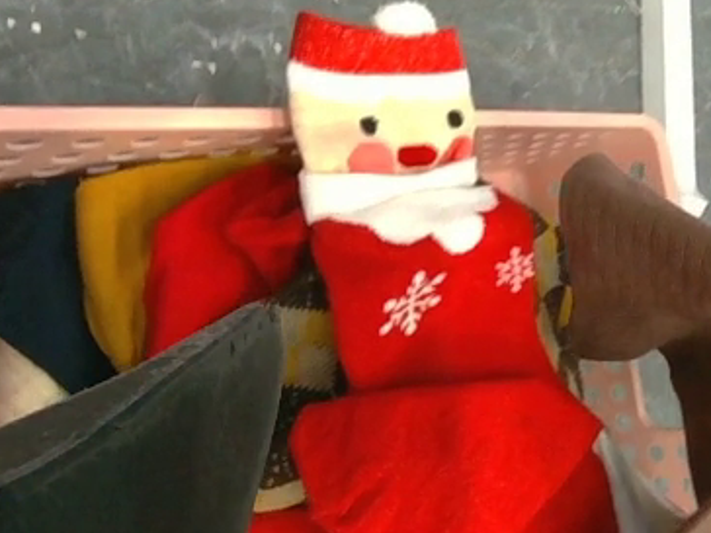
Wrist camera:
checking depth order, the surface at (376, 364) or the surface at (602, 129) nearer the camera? the surface at (376, 364)
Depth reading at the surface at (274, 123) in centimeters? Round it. 25 cm
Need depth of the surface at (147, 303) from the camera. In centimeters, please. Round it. 25 cm
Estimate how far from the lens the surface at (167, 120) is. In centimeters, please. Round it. 23 cm
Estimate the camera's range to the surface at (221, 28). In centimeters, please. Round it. 34 cm
